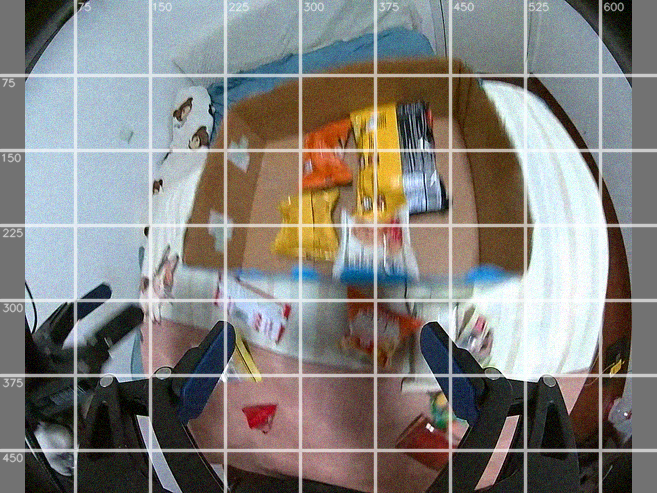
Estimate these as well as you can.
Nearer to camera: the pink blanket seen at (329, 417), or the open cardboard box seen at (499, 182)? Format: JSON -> {"value": "open cardboard box"}
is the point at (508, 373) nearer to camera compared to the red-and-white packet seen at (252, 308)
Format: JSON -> {"value": true}
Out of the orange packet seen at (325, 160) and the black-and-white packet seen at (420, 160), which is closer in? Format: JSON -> {"value": "black-and-white packet"}
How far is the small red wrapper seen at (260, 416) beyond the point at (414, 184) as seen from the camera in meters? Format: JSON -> {"value_m": 0.097}
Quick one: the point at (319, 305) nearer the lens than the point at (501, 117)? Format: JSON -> {"value": false}
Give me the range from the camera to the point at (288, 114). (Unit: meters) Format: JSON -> {"value_m": 0.354}
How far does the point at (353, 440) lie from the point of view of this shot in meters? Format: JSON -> {"value_m": 0.307}
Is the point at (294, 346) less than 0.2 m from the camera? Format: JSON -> {"value": false}
